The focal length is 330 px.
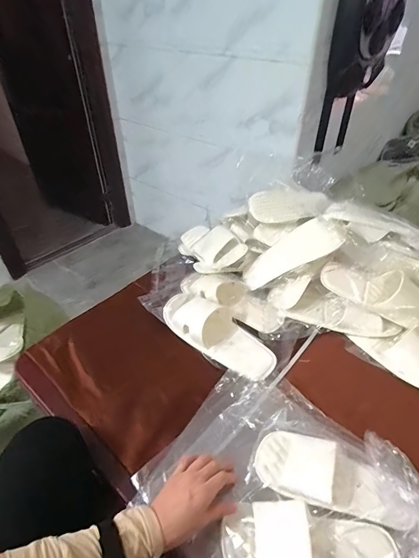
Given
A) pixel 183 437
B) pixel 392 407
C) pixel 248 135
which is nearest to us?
pixel 183 437

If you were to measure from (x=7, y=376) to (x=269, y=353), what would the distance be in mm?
703

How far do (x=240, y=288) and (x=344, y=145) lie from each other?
56.64 inches

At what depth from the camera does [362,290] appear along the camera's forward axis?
75.3 cm

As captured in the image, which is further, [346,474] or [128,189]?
[128,189]

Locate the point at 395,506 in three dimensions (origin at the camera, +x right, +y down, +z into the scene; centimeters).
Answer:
(26.2, 32.2, 46.2)

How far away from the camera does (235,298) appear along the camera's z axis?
795mm

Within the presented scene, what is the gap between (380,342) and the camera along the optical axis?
70.8cm

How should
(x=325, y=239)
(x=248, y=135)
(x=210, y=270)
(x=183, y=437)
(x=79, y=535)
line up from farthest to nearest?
(x=248, y=135) > (x=210, y=270) > (x=325, y=239) > (x=183, y=437) > (x=79, y=535)

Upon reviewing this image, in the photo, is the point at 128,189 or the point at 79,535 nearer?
the point at 79,535

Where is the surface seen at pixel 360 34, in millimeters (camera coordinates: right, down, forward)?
(577, -934, 1247)

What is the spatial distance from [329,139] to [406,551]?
165.4 cm

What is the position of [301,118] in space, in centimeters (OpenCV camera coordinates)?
(38.8, -67.6, 137.6)

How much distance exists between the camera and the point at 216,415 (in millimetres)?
587

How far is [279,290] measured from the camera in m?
0.801

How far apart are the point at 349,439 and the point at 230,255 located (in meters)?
0.489

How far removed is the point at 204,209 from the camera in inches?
85.95

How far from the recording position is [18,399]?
814 mm

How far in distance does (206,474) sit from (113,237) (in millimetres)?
2251

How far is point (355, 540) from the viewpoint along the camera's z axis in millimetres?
439

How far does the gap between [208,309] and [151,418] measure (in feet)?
0.807

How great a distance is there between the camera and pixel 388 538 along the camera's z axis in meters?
0.435
